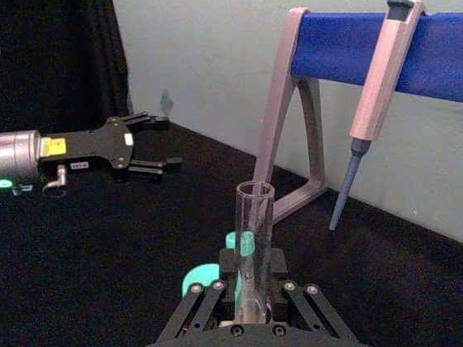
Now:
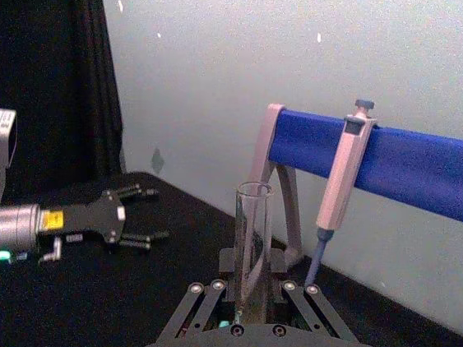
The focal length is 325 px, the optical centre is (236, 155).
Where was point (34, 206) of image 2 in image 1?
[32, 132]
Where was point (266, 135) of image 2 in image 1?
[288, 44]
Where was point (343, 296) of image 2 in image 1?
[371, 226]
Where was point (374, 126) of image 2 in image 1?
[423, 12]
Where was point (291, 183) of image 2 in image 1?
[314, 104]
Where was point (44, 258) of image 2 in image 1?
[49, 185]
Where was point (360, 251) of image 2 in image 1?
[390, 179]
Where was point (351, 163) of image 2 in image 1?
[394, 58]
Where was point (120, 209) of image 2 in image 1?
[127, 135]
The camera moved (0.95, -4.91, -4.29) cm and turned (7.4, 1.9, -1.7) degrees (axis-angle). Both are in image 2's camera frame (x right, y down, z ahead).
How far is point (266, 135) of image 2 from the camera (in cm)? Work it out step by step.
Match in image 1: (288, 44)
Lens distortion: small
With the camera's turn undone = (288, 44) rotated by (-7.4, -1.9, 1.7) degrees = (278, 91)
Parallax in y = 91 − 135 = -44 px
Pixels from centre = 91 − 155 = -64 px
Depth = (focal length × move down − pixels from centre × move ahead) ÷ parallax = (325 × (-4.91) − (-64) × (-4.29)) ÷ (-44) = (-1595.75 − 274.56) ÷ (-44) = -1870.31 ÷ (-44) = 42.5 cm
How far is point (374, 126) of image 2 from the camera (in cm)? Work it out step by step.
Match in image 1: (423, 12)
Lens distortion: small
With the camera's turn undone = (423, 12) rotated by (-7.4, -1.9, 1.7) degrees = (404, 67)
Parallax in y = 67 − 126 = -59 px
Pixels from centre = 67 − 155 = -88 px
Depth = (focal length × move down − pixels from centre × move ahead) ÷ parallax = (325 × (-4.91) − (-88) × (-4.29)) ÷ (-59) = (-1595.75 − 377.52) ÷ (-59) = -1973.27 ÷ (-59) = 33.4 cm
